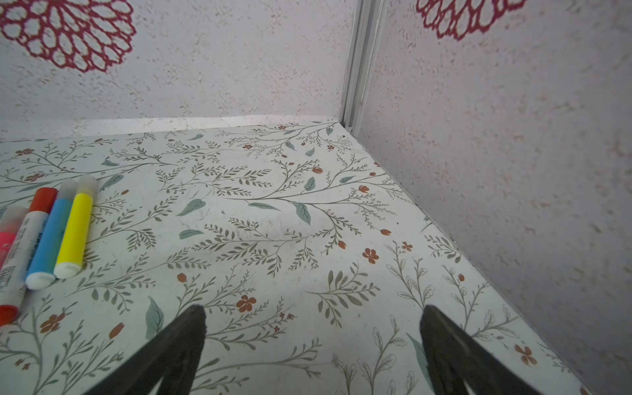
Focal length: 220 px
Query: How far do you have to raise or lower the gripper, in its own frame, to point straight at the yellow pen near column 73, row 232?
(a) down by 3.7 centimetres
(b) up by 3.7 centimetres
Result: a
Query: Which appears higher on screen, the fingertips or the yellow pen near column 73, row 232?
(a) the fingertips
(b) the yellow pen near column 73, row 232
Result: b
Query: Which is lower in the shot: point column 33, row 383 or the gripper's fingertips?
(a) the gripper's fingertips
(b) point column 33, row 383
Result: b
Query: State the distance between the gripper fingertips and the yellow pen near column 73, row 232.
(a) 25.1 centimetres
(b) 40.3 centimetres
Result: a
